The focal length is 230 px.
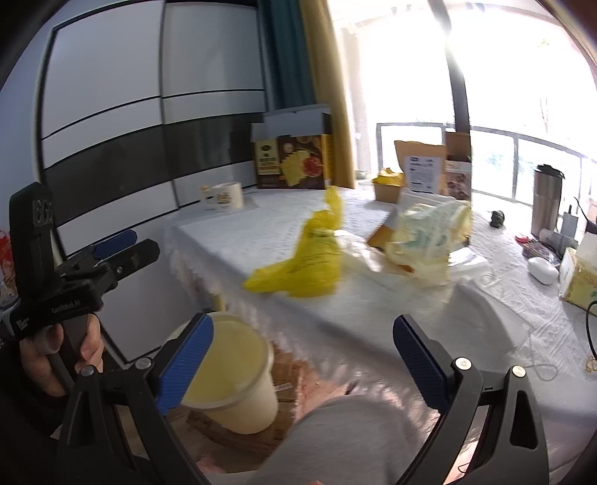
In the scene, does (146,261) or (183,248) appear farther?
(183,248)

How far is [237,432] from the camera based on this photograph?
0.413 meters

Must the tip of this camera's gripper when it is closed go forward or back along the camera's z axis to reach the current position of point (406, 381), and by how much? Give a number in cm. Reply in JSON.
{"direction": "forward", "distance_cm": 4.1}

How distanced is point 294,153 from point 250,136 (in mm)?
337

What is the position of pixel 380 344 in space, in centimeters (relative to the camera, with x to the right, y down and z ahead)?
(7.5, 9.0, 19.7)

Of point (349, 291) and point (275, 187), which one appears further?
point (275, 187)

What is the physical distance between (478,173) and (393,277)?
2.283 meters

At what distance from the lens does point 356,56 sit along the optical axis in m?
1.802

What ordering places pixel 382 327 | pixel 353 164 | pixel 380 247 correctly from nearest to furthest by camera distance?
pixel 382 327 → pixel 380 247 → pixel 353 164

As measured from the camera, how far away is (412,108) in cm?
191.1

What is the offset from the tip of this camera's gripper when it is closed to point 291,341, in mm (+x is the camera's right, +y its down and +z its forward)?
(-15, 90, 171)

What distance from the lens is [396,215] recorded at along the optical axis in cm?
32.0

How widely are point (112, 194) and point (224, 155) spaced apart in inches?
21.14

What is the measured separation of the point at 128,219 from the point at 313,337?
2.856 ft

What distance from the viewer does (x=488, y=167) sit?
1.556 meters

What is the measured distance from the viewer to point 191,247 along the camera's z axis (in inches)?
21.40

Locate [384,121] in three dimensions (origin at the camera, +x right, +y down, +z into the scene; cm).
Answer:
(94.8, -147.1, 220.1)

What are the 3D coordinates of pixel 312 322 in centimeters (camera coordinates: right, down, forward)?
(1.2, 8.3, 25.2)

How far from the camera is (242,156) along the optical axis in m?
1.021

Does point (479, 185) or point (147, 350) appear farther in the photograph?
point (479, 185)

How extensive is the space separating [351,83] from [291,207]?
2288 mm

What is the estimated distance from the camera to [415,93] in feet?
5.890

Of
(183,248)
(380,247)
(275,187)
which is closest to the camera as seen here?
(380,247)

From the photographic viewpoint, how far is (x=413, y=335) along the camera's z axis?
0.088 meters

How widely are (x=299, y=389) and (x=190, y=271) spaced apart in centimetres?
64.5

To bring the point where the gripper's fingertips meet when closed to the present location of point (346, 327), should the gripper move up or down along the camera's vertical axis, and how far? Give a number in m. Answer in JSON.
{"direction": "down", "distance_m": 0.044}

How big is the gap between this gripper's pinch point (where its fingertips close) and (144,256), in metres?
0.125
